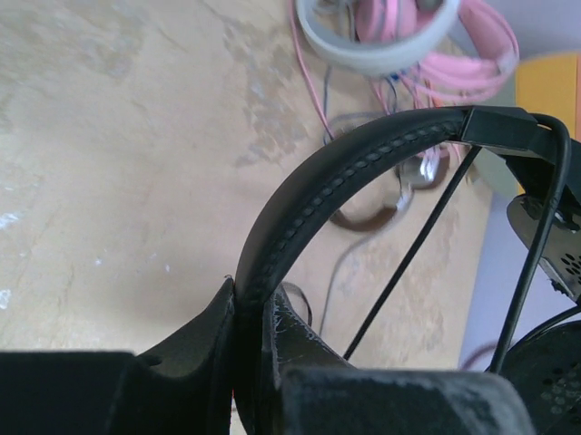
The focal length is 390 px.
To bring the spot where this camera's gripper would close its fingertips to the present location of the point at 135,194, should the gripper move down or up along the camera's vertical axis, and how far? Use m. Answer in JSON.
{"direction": "up", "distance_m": 0.050}

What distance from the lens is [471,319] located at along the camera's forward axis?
0.797 m

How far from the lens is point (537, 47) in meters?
0.675

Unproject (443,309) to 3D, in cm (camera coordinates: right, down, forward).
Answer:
(28.5, 17.2, 73.4)

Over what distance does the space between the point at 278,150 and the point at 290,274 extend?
0.163 metres

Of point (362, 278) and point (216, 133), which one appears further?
point (362, 278)

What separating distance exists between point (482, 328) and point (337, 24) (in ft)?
2.080

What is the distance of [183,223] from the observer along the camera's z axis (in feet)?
1.408

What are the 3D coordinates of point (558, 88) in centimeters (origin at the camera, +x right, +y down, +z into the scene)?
(39.3, -18.9, 58.0)

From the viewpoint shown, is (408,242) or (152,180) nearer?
(152,180)

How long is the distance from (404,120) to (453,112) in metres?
0.015

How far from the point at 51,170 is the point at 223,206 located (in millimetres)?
180

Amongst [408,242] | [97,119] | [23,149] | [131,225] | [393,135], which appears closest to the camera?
[393,135]

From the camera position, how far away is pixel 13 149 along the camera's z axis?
0.333 metres

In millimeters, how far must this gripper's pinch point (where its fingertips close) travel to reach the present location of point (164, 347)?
70

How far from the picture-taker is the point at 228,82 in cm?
44.8

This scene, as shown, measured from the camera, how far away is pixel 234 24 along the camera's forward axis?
447mm

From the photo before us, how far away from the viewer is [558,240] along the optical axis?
0.156 m

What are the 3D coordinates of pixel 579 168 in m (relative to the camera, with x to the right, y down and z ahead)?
(0.092, -0.016, 0.127)

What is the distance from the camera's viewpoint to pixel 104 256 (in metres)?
0.384

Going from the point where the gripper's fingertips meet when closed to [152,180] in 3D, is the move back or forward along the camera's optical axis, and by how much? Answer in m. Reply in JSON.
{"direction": "forward", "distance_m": 0.259}

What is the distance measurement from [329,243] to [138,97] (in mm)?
310

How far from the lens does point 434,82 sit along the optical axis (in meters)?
0.484

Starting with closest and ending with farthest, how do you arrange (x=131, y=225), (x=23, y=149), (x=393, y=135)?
(x=393, y=135)
(x=23, y=149)
(x=131, y=225)

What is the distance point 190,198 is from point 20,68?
0.194m

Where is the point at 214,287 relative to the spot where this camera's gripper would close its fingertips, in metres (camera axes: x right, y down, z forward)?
(-0.077, 0.057, 0.309)

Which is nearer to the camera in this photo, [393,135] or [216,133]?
[393,135]
